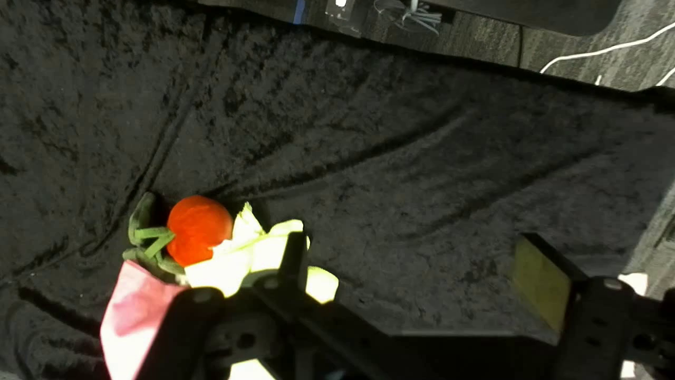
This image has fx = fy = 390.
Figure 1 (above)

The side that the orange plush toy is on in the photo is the left.
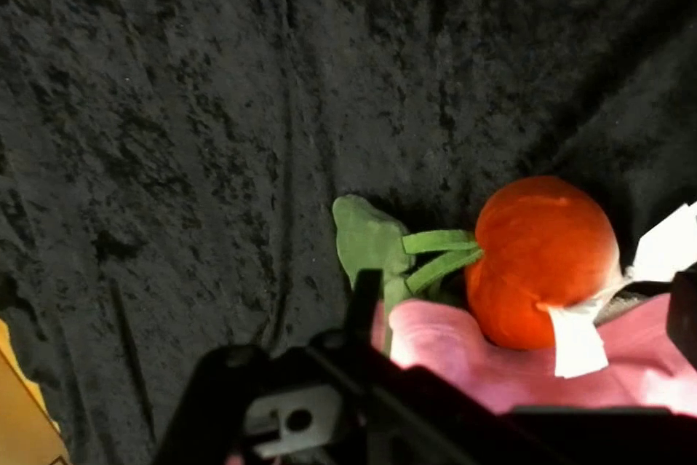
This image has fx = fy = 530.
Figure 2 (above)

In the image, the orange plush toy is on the right.
